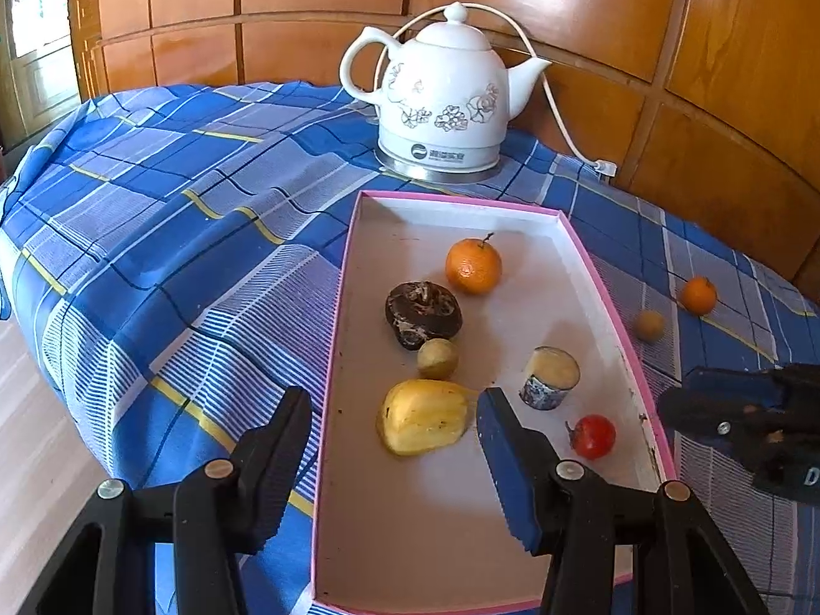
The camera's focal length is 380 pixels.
Comparing how far the red tomato seen at (594, 434) and the dark wrinkled fruit seen at (421, 310) are from the camera, the nearer is the red tomato.
In terms of distance to the camera, between the white kettle seen at (445, 99) and the pink-rimmed white tray seen at (411, 538) the larger belongs to the white kettle.
Measured across, the dark wrinkled fruit seen at (421, 310) comes to 4.5 cm.
